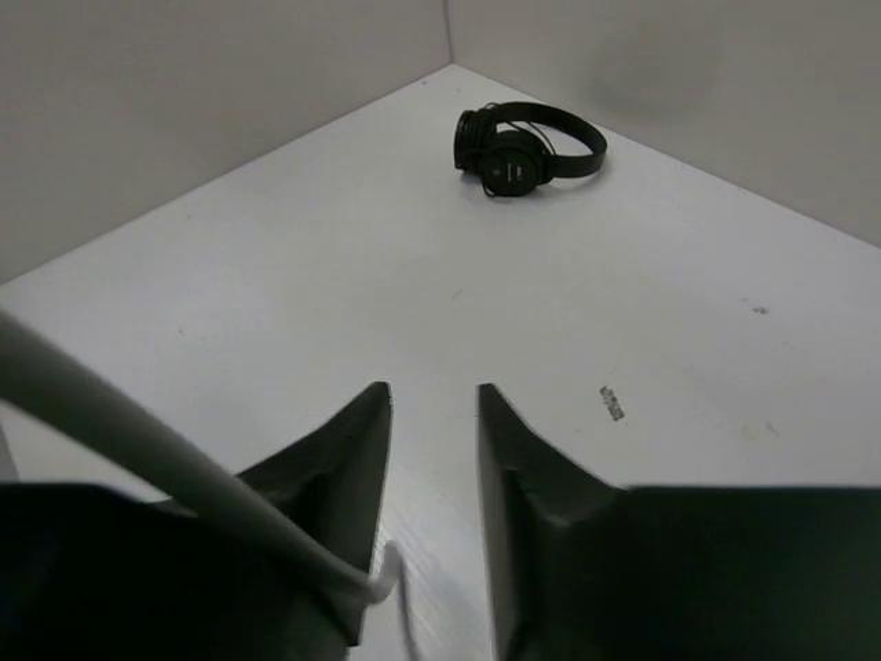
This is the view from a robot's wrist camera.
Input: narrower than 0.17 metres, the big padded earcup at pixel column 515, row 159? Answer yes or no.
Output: yes
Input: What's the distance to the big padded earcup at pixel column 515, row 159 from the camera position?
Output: about 559 millimetres
